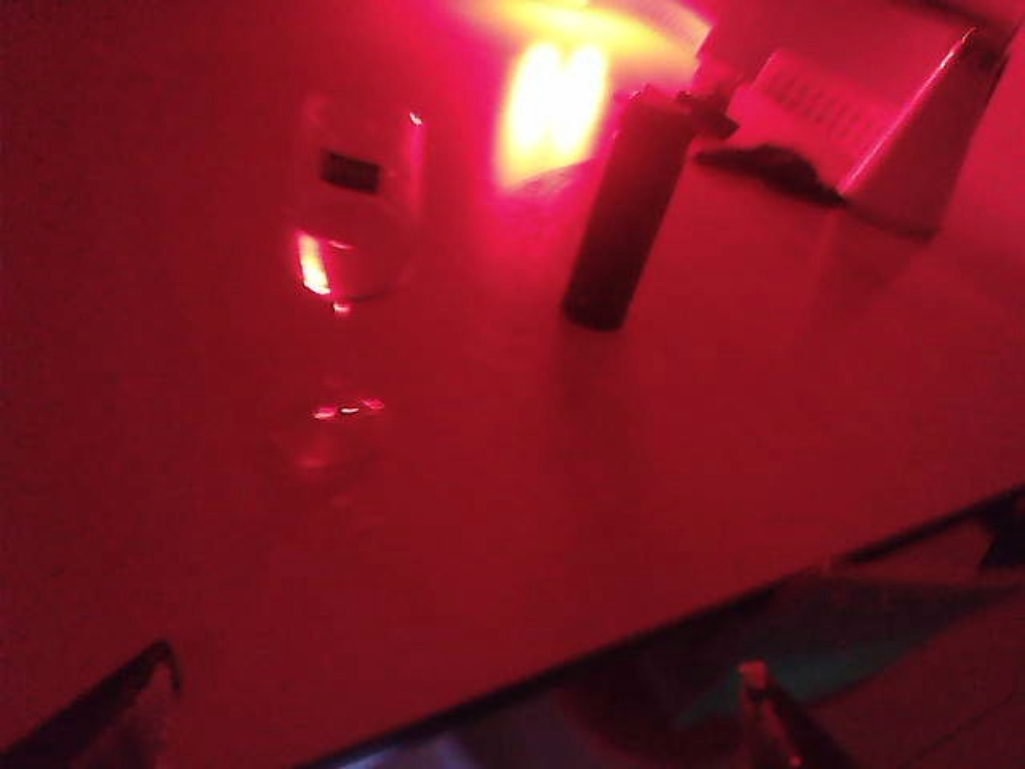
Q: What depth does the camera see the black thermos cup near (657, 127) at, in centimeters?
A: The camera is 56.5 centimeters from the black thermos cup near (657, 127).
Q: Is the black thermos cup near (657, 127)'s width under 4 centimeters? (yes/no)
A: no
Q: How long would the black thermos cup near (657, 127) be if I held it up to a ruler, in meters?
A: It's 0.210 meters long.
